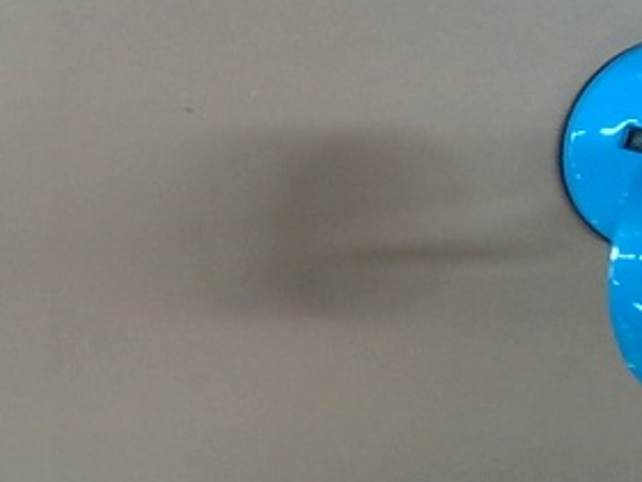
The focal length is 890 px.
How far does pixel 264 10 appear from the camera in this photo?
21.28 inches

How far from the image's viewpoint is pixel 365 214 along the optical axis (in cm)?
58.7

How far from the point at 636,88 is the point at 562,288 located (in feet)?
0.454

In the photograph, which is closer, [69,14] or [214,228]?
[69,14]

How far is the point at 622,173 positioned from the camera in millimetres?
602

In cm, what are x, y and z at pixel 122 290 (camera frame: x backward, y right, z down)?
(-57.2, -13.0, 3.2)

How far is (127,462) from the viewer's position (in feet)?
1.986

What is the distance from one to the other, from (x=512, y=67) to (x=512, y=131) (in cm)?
4.1

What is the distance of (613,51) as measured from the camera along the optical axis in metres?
0.587

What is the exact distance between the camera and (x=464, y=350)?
2.050 feet

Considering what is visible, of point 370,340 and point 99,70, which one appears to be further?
point 370,340

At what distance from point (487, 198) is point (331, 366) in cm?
15.1

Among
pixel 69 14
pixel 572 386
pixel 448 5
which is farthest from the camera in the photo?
pixel 572 386

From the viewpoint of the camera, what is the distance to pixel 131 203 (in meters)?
0.558

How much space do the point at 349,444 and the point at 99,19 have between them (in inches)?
13.04

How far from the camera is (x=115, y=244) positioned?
56.3 cm

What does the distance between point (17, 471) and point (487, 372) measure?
327 millimetres

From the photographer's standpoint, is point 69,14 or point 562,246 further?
point 562,246

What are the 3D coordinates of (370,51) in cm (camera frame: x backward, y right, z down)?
(-55.9, 3.0, -11.9)

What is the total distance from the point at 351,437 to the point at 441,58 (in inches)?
10.32

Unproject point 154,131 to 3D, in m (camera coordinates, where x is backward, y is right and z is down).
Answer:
(-0.548, -0.105, -0.069)

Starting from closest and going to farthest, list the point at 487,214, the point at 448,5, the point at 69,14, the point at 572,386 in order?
the point at 69,14
the point at 448,5
the point at 487,214
the point at 572,386

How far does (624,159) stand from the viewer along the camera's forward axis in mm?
600
